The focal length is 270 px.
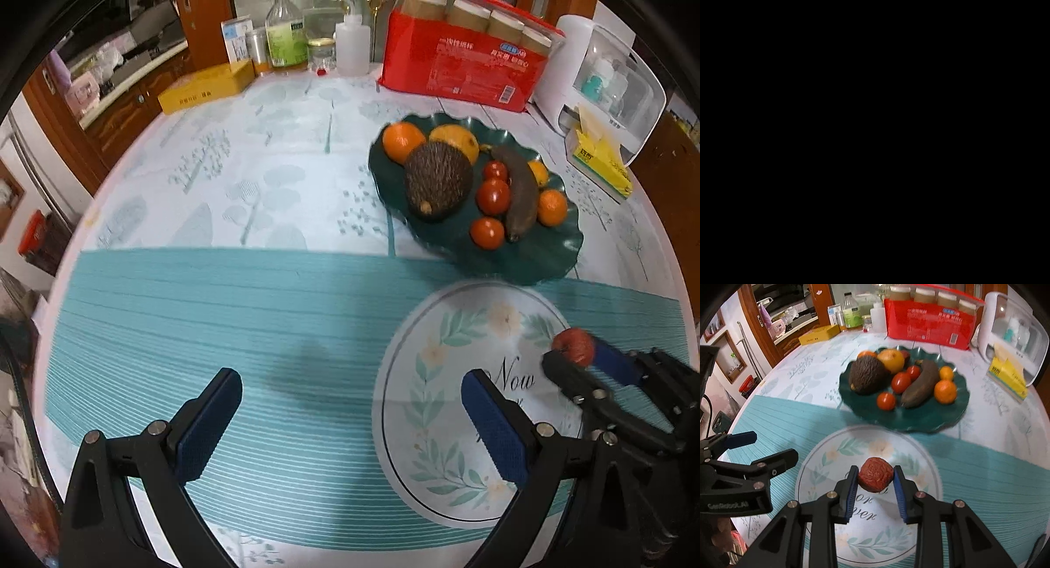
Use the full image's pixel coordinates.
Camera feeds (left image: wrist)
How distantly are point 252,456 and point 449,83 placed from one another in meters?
0.528

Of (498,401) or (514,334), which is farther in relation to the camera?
(514,334)

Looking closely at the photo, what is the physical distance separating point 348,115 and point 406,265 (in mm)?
240

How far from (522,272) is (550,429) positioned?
0.539ft

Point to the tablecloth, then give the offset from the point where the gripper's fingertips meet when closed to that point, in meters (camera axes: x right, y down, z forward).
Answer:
(175, 305), offset (-0.148, -0.026, 0.066)

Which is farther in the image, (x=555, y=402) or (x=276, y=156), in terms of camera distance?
(x=276, y=156)

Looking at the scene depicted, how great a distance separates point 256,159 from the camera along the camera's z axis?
10.44 inches

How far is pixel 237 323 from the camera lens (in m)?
0.191

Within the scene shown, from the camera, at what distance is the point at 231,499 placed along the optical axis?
0.139 metres

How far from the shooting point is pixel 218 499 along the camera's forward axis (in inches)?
5.43

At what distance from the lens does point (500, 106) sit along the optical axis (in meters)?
0.335

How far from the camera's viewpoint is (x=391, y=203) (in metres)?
0.203

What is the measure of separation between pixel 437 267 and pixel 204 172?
27.7 centimetres

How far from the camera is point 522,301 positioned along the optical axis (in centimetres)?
19.8

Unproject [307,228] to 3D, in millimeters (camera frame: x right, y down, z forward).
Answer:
(-35, -58, 224)

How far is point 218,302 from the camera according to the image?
19.8 cm

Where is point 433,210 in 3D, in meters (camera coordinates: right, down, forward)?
(0.067, -0.068, 0.198)

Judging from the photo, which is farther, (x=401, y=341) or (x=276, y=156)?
(x=276, y=156)
